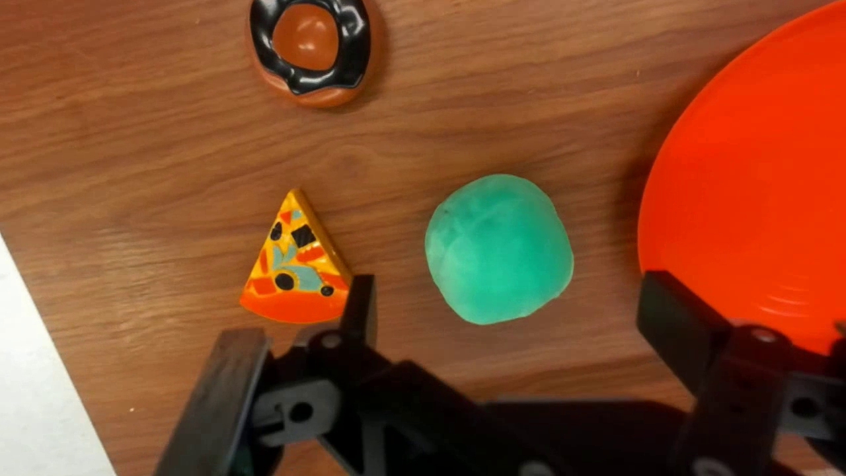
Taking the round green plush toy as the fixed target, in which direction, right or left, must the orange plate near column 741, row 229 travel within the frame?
left
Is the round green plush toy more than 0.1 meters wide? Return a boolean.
false
